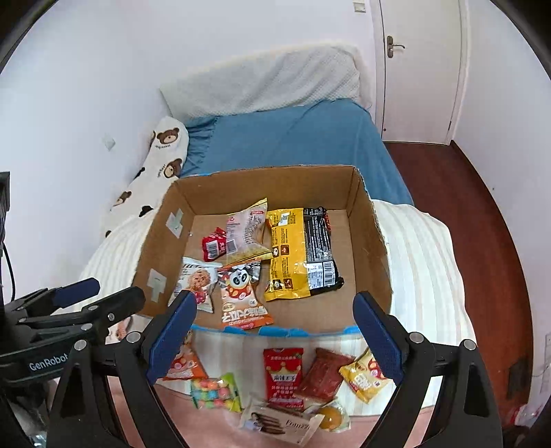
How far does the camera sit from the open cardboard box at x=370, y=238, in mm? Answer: Depth: 308mm.
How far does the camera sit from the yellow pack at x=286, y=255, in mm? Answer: Depth: 357mm.
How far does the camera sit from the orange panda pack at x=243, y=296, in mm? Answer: Depth: 351mm.
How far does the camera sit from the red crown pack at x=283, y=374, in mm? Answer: Depth: 279mm.
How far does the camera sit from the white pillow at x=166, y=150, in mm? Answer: Depth: 1261mm.
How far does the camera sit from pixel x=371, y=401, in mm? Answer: Depth: 230mm.
